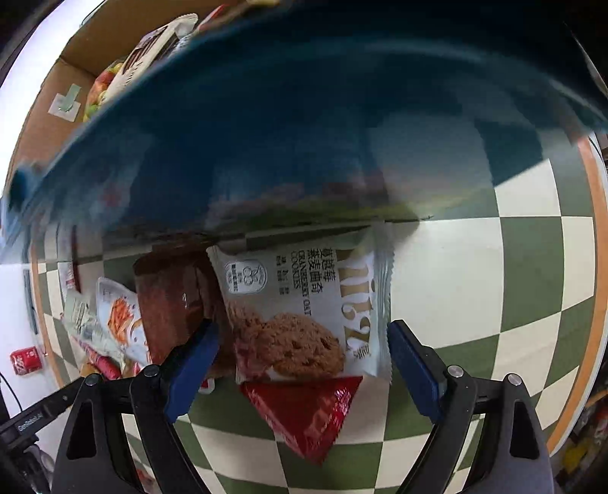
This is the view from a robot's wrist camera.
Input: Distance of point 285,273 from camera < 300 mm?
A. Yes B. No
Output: A.
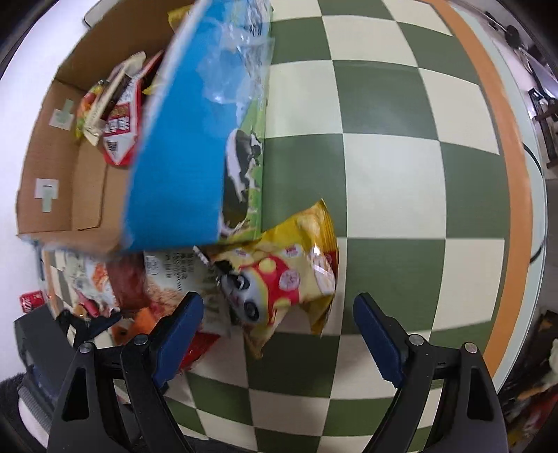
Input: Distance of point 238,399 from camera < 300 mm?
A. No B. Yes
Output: B.
